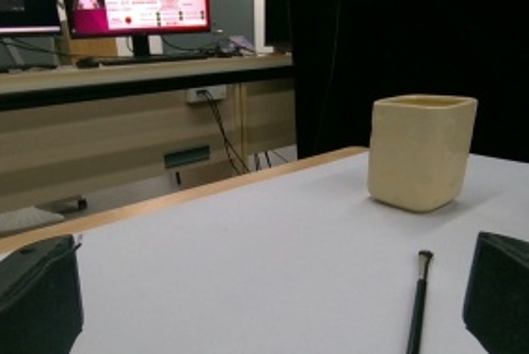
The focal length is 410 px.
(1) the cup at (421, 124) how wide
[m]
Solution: 0.097 meters.
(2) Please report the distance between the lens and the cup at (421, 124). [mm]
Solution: 388 millimeters.
